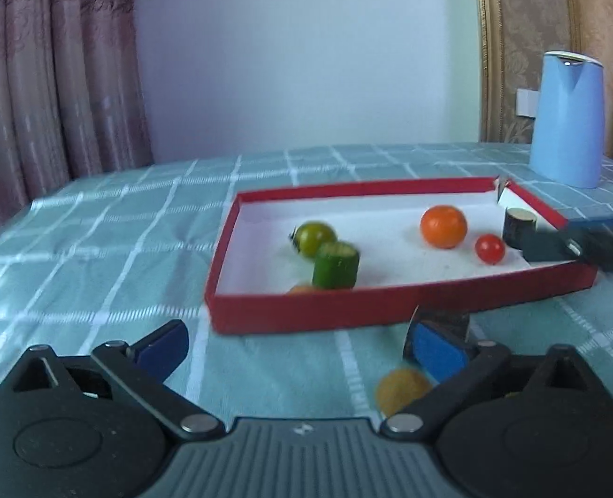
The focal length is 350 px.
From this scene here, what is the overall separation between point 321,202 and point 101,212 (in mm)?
317

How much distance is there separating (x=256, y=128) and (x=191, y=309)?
1.07m

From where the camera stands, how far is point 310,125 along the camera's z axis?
3.859 feet

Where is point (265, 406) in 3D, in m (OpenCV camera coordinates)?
(-0.022, 0.085, 0.175)

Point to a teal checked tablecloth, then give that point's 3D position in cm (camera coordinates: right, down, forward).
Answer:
(101, 246), at (-23.2, -0.2, 34.9)

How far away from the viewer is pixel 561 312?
8.47 inches

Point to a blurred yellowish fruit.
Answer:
[402,391]

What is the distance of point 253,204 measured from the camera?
14.74 inches

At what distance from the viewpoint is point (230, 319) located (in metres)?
0.22

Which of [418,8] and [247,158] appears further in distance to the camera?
[418,8]

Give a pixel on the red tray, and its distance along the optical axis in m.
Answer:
(359, 304), 0.213 m

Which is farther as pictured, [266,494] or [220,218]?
[220,218]

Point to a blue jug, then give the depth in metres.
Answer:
(568, 119), 0.442 metres

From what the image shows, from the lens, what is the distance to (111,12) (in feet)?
3.05

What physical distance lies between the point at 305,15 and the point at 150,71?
62.6 cm

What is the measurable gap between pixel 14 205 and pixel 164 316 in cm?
80.6

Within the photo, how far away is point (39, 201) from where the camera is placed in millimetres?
514

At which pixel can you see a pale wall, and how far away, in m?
[303,44], 1.042 m

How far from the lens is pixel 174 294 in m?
0.27

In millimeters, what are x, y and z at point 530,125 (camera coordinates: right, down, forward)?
(756, -409, 948)

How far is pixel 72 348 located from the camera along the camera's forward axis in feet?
0.67

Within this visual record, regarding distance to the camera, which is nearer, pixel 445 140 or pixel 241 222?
pixel 241 222
